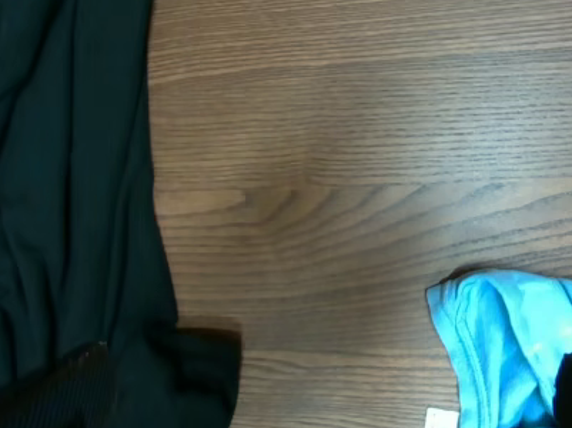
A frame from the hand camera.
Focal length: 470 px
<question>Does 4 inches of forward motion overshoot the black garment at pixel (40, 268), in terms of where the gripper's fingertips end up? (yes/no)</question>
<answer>No</answer>
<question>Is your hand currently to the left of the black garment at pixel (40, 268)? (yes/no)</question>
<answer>No</answer>
